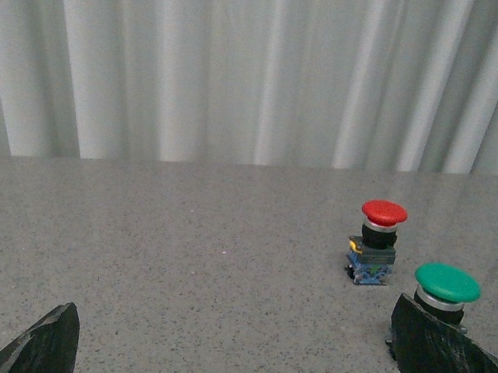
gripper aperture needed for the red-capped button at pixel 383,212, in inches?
~1.4 inches.
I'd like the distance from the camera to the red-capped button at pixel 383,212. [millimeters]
~336 millimeters.
